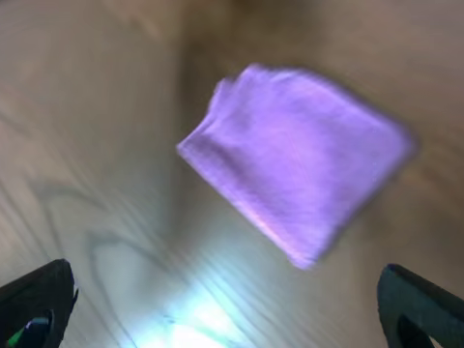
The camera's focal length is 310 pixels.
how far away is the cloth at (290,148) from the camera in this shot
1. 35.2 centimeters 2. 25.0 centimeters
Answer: 2
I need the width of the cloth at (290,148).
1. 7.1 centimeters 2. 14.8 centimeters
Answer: 2
